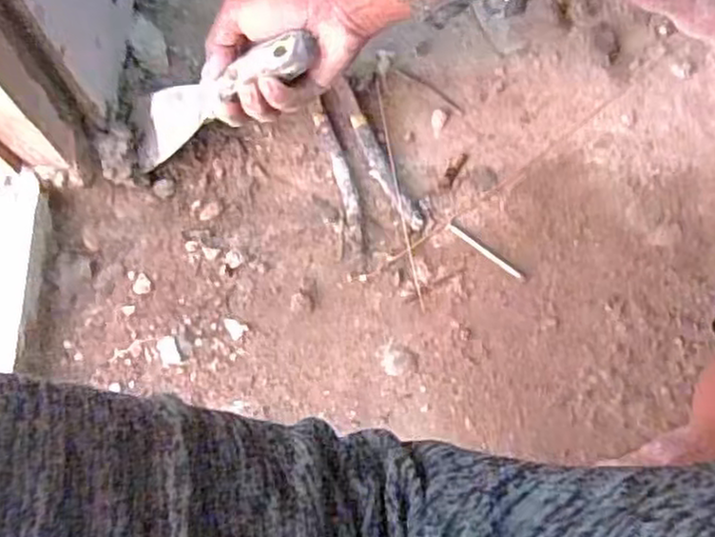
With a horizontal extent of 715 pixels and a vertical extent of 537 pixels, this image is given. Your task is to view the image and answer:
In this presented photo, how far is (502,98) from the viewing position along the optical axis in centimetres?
65.0

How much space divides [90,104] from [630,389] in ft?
1.540

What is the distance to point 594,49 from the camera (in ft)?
2.167

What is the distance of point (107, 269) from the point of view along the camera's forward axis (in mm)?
601

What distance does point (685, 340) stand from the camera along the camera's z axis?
57.5cm

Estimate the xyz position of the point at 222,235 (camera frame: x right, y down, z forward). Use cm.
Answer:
(-11.3, -2.8, 60.9)

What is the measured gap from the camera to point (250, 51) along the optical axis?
1.673ft

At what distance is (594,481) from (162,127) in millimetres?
499

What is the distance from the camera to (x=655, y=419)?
0.560 metres

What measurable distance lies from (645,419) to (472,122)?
27.8 cm

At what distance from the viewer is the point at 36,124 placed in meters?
0.494

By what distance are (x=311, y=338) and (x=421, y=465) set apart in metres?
0.411

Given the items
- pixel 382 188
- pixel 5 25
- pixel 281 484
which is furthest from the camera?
pixel 382 188

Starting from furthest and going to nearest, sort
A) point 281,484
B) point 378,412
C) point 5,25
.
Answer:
point 378,412
point 5,25
point 281,484

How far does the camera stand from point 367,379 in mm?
569

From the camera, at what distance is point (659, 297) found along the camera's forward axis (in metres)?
0.589

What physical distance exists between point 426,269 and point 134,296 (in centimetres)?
23.9

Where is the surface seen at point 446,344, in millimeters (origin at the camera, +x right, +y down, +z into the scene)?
(69, 59, 581)

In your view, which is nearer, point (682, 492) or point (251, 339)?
point (682, 492)

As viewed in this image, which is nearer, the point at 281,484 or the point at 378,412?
the point at 281,484

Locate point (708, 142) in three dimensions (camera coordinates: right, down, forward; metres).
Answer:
(0.298, -0.108, 0.629)

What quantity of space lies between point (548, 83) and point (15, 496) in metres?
0.619
